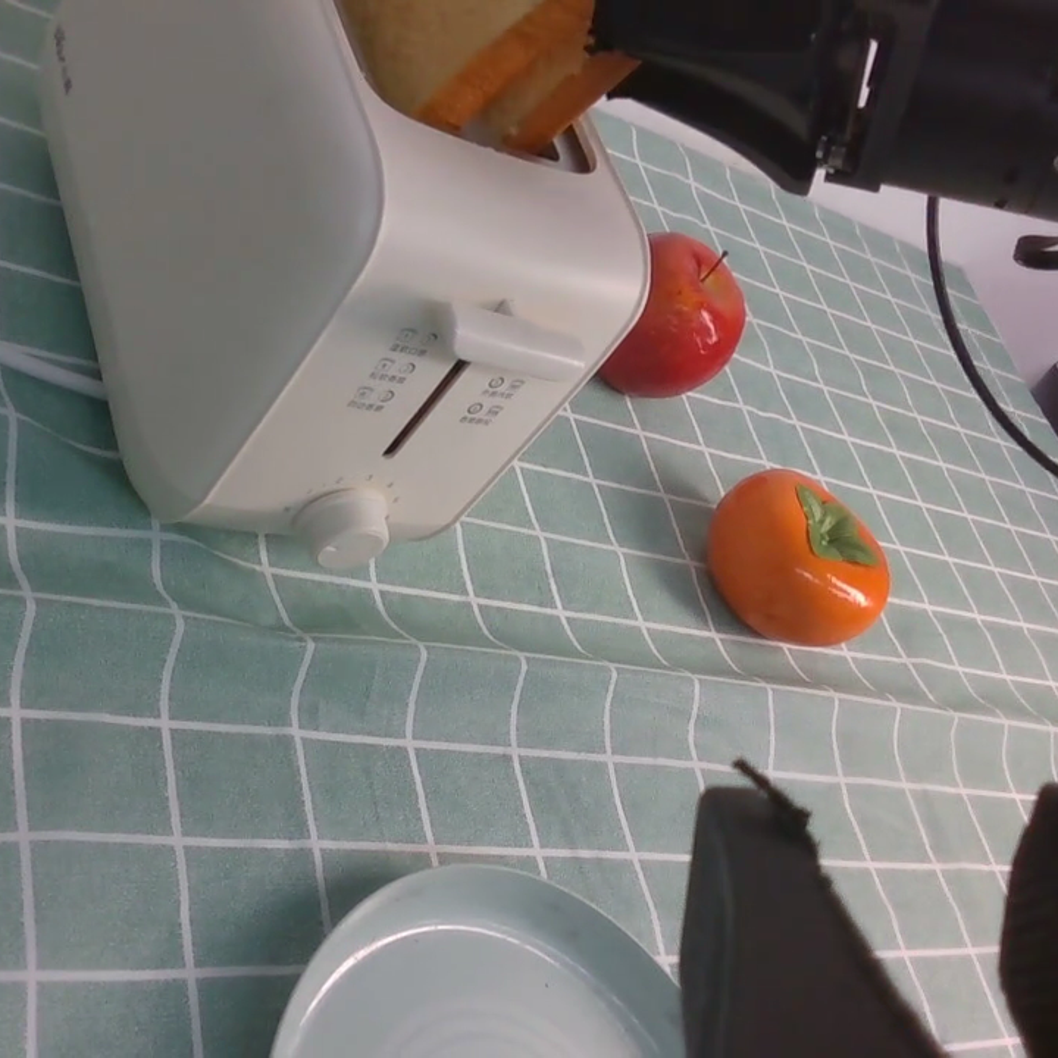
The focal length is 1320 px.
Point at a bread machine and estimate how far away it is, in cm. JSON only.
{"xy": [363, 281], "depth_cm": 35.6}
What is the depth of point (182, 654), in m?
0.422
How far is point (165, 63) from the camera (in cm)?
43.6
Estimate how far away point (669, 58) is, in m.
0.366
